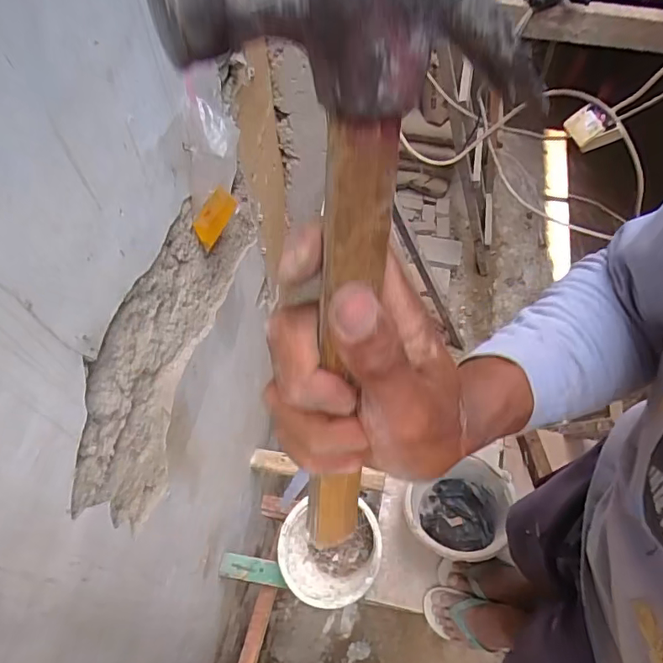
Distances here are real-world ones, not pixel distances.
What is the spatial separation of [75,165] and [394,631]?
2.311 m

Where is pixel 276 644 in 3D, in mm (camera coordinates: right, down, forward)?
(-223, 1297, 2131)

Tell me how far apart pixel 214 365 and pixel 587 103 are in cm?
99.2

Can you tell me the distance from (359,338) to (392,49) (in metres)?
0.095

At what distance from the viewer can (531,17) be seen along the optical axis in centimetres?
97.1

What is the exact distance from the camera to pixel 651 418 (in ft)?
1.120

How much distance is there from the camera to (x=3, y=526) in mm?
517

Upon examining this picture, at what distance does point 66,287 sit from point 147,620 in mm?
634

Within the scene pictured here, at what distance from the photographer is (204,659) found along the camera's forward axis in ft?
3.874

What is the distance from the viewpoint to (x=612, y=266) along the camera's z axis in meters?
0.346

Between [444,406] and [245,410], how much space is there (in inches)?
41.34

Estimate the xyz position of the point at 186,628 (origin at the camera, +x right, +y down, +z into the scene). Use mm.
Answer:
(-300, 618, 1075)

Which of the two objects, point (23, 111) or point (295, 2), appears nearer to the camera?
point (295, 2)

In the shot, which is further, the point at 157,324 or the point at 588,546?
the point at 157,324

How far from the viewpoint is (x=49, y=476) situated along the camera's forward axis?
1.873 feet

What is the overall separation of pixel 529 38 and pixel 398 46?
106.7cm

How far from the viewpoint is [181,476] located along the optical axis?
953 millimetres

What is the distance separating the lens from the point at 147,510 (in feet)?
2.799

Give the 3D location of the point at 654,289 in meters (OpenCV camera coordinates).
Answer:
(0.207, -0.027, 0.318)

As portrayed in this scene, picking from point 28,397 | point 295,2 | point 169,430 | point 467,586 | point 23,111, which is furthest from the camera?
point 467,586

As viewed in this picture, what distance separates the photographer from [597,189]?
1166 millimetres

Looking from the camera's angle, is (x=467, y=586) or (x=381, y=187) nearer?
(x=381, y=187)

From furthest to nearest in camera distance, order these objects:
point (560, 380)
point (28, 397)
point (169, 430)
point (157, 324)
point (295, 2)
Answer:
point (169, 430)
point (157, 324)
point (28, 397)
point (560, 380)
point (295, 2)
